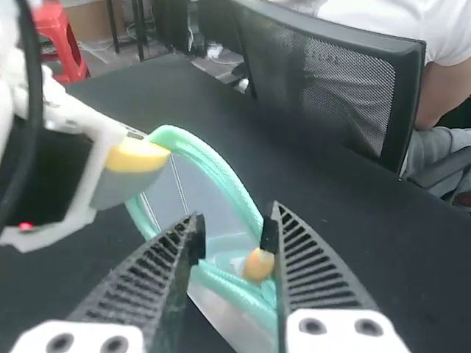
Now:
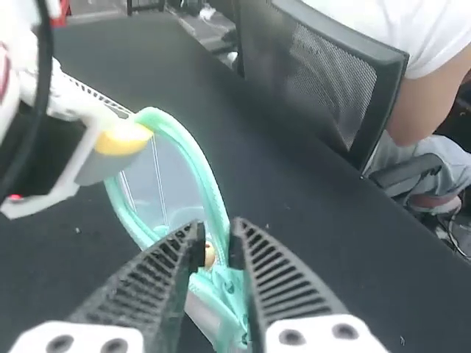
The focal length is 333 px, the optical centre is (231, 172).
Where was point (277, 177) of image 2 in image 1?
[307, 191]
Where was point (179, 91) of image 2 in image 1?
[195, 122]
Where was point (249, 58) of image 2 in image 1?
[260, 81]
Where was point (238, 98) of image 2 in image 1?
[255, 119]
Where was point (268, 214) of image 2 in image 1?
hidden
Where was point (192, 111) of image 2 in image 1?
[210, 138]
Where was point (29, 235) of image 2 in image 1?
[61, 283]
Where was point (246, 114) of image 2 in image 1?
[265, 133]
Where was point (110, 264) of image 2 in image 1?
hidden
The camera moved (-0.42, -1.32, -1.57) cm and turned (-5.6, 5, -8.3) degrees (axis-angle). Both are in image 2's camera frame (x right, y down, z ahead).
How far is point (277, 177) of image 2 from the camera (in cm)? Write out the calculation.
Match in image 1: (307, 191)
Lens distortion: small
Corrected for the turn = (307, 191) rotated by (5.6, -5, 8.3) degrees = (276, 167)
Parallax in y = 167 - 177 = -10 px
Pixels from centre = 167 - 172 = -5 px
Depth = (focal length * move down - pixels from centre * move ahead) / parallax = (333 * (-1.32) - (-5) * (-1.57)) / (-10) = (-439.56 - 7.85) / (-10) = -447.41 / (-10) = 44.7 cm
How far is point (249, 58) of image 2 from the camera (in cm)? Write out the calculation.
Match in image 1: (260, 81)
Lens distortion: small
Corrected for the turn = (260, 81) rotated by (5.6, -5, 8.3) degrees = (247, 49)
Parallax in y = 49 - 58 = -9 px, too small to triangulate
Estimated depth ~ 67.8 cm
